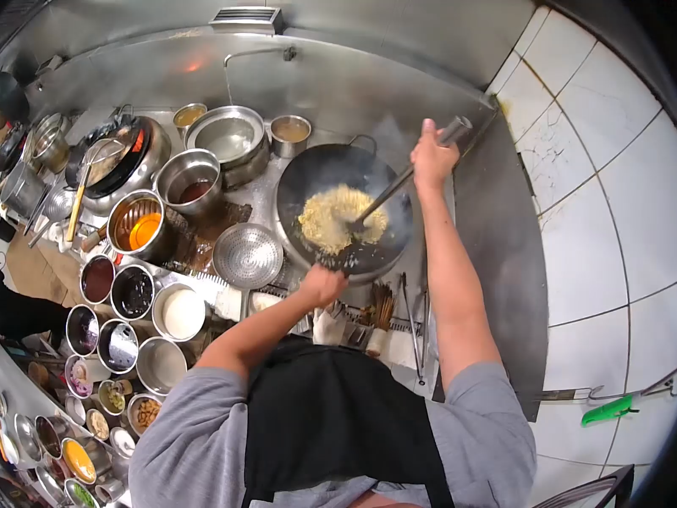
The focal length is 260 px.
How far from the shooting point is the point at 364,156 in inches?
32.56

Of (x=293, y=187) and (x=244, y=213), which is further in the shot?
(x=244, y=213)

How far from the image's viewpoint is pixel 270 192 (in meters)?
0.958

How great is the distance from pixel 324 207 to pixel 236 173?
1.264 ft

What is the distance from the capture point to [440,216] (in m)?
0.419

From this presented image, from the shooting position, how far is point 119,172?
0.710 m

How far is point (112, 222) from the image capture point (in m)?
0.607

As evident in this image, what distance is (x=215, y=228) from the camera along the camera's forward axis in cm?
87.6

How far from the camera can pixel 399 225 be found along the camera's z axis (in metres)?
0.817

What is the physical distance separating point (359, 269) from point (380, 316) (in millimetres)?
175

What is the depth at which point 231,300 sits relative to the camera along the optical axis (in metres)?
0.749

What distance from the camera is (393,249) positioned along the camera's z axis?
807 millimetres

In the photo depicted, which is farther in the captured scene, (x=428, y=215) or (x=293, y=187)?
(x=293, y=187)

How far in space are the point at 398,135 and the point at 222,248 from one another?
0.706m

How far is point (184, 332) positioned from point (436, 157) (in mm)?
749

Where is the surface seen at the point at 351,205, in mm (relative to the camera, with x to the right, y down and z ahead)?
(43, -160, 853)

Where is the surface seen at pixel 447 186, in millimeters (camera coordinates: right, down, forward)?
(497, -302, 1068)

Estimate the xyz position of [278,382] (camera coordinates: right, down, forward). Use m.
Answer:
(-0.085, 0.189, 0.339)

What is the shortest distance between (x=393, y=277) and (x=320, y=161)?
1.627ft

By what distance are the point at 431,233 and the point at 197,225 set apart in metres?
0.779

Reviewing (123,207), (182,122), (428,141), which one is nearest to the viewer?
(428,141)

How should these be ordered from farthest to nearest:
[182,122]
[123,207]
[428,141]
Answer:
[182,122]
[123,207]
[428,141]

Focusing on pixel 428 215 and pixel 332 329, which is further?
pixel 332 329
